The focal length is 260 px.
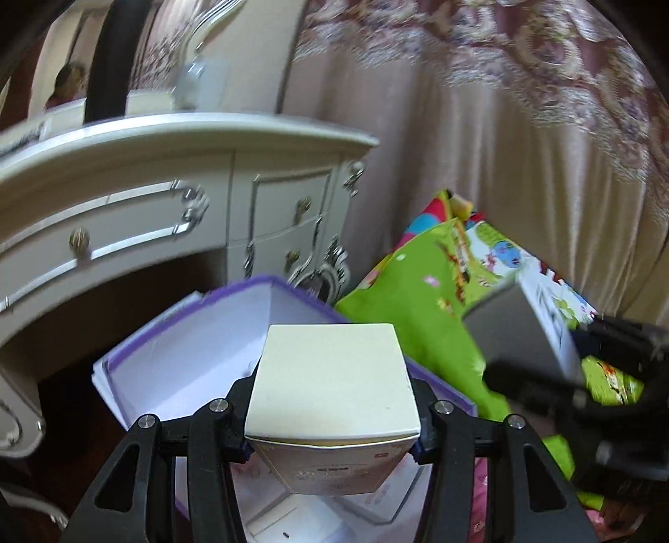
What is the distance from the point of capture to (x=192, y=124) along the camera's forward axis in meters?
0.21

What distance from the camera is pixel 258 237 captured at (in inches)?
16.36

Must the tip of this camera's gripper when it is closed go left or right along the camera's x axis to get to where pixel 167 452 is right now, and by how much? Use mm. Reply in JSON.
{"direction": "left", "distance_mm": 53}

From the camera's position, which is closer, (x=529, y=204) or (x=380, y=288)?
(x=380, y=288)

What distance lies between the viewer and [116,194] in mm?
211

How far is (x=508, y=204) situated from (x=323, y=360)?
794 mm

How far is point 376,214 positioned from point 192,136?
2.094 ft

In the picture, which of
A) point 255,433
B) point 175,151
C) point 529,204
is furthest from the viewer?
point 529,204

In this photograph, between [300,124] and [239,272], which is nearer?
[300,124]

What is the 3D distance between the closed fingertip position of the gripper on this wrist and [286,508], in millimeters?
204

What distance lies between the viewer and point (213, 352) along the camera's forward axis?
308 millimetres

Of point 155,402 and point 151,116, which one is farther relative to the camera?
point 155,402

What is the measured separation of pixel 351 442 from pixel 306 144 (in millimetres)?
398

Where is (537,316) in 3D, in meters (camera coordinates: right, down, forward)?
(0.084, 0.012, 0.079)

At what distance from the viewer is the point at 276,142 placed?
1.032 feet

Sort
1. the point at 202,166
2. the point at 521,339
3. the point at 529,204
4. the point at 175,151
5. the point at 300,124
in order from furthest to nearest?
the point at 529,204, the point at 300,124, the point at 202,166, the point at 175,151, the point at 521,339

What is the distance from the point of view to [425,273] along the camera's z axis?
12.93 inches

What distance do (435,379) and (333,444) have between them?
21.8 centimetres

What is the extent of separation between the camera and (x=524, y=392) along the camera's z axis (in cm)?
8.2

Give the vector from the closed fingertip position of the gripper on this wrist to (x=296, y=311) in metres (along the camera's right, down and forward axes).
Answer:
(-0.042, -0.005, 0.199)

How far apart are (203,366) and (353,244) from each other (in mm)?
631

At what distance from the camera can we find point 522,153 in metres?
0.49

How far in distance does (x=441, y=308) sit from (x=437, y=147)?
0.52 meters

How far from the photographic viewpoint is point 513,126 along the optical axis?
1.559 ft

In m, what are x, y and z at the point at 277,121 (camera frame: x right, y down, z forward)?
(-0.069, -0.220, 0.285)

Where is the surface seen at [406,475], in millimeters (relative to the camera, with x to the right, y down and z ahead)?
(84, 206, 220)

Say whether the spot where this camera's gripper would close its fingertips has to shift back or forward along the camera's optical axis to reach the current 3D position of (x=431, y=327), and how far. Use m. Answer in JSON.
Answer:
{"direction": "forward", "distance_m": 0.150}
